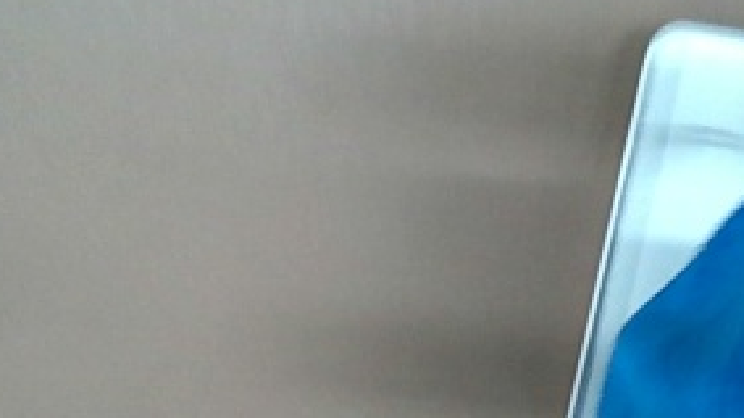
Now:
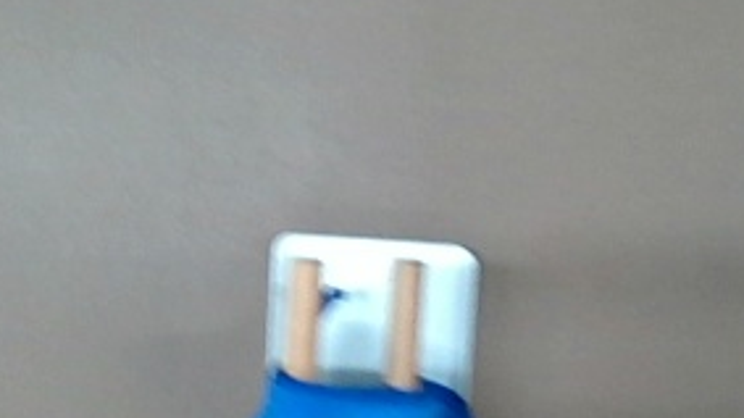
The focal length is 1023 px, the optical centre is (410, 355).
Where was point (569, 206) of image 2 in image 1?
out of view
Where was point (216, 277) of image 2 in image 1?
[539, 86]
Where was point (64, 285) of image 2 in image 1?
[294, 78]
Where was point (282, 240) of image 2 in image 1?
[669, 35]
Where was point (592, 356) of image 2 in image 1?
out of view
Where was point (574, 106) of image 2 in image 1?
out of view
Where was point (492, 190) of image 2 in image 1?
out of view
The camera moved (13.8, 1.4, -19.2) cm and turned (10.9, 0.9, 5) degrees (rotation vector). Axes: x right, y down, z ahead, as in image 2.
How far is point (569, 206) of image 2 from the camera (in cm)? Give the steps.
Same point in image 1: out of view, so can't triangulate
Depth: about 53.8 cm
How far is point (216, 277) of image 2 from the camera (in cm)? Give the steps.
Same point in image 1: (539, 86)
Lens distortion: small
Corrected for the turn = (539, 86) rotated by (-10.9, -0.9, -5) degrees = (504, 277)
Disparity in x = 504 - 216 = 288 px
Pixels from centre = 504 - 410 = 94 px
Depth = (focal length * move right - pixels from centre * move ahead) / disparity = (1023 * 13.8 - 94 * (-19.2)) / 288 = (14117.4 - (-1804.8)) / 288 = 15922.2 / 288 = 55.3 cm
